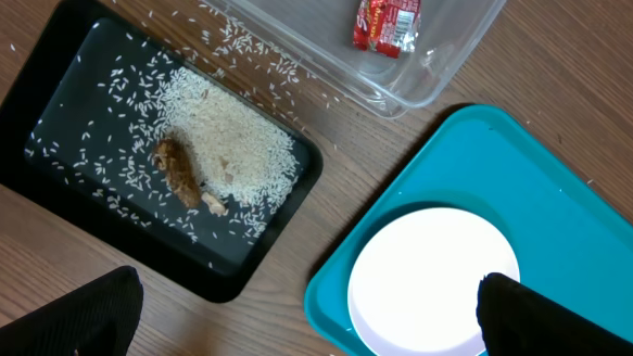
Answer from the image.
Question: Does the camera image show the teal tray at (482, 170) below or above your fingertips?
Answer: Above

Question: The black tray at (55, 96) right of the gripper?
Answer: No

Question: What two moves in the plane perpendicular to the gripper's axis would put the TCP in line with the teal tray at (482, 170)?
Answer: Right: 18.3cm / down: 10.3cm

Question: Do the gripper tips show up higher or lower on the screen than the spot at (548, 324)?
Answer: Higher

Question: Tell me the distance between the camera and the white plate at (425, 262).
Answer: ~38.7cm

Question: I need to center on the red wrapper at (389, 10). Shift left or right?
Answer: Right

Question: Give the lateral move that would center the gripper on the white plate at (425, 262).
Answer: Right: 12.3cm

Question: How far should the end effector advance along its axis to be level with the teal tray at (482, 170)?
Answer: ~26.5cm

